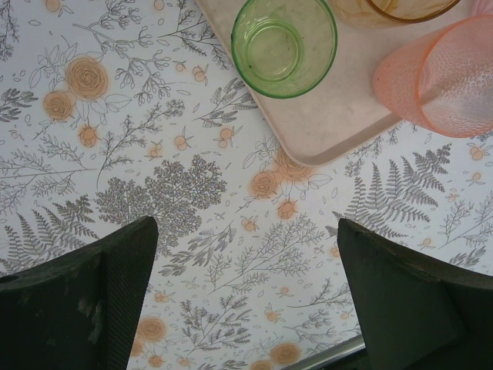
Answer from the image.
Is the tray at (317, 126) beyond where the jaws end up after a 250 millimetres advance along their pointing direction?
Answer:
No.
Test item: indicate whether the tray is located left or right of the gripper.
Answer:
Right.
